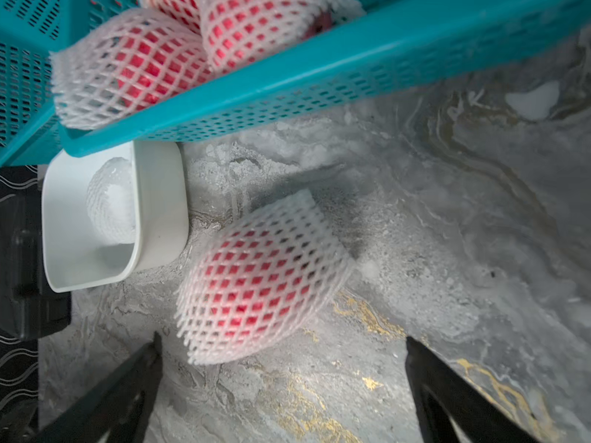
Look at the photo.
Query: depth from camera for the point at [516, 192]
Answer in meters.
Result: 0.140 meters.
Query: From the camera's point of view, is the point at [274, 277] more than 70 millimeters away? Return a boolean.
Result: True
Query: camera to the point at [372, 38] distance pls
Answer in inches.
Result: 2.9 inches.
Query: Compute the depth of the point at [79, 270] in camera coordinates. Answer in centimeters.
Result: 33.7 centimeters.
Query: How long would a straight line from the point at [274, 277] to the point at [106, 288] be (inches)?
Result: 13.9 inches.
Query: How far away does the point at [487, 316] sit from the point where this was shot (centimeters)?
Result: 14.6 centimeters.
